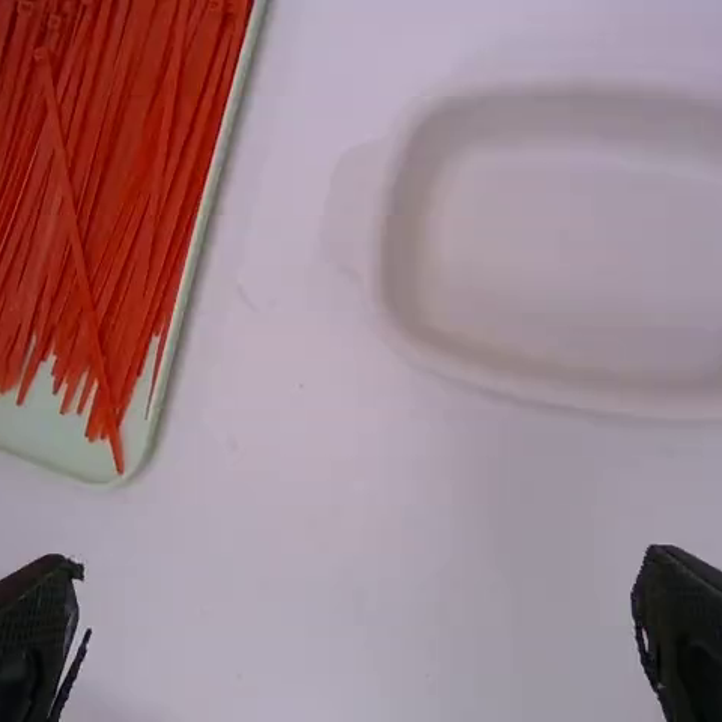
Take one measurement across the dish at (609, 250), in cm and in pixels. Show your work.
True size ≈ 13.8 cm
Opposite edges: (583, 397), (621, 91)
Size in the image = √((621 − 583)² + (397 − 91)²) = 308 px
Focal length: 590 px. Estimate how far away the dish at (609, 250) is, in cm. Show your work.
Depth = focal length × true size ÷ size in the image = 590 × 13.8 ÷ 308 = 26.4 cm
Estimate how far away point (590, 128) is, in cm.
28.2
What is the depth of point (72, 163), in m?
0.360
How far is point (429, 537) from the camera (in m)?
0.298
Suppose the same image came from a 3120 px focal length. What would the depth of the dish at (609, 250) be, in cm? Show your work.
Depth = focal length × true size ÷ size in the image = 3120 × 13.8 ÷ 308 = 139.8 cm
